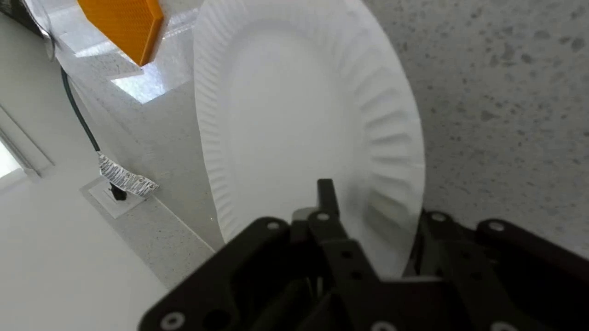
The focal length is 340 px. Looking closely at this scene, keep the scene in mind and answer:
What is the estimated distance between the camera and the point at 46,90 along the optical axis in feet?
3.530

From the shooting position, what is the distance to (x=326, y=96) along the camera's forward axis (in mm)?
175

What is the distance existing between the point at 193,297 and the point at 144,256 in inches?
26.13

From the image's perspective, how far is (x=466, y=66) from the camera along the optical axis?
136mm

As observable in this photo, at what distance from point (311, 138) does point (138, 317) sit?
582mm

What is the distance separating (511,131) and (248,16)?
0.142m

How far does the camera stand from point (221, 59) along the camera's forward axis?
0.225 m

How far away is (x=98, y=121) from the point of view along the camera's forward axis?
73.0cm

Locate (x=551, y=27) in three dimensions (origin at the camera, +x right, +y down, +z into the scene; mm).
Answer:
(83, -45, 110)

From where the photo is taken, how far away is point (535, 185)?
14.5 cm

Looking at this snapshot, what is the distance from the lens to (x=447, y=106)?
152mm

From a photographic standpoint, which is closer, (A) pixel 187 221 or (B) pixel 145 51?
(B) pixel 145 51

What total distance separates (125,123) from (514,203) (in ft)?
1.924

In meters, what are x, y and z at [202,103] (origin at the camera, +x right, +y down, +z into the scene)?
(-0.074, -0.050, 0.266)

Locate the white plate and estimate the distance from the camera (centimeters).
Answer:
(285, 106), 20.4 centimeters

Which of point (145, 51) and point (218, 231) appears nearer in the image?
point (145, 51)

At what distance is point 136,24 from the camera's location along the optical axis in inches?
11.85

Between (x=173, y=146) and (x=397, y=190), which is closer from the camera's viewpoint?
(x=397, y=190)
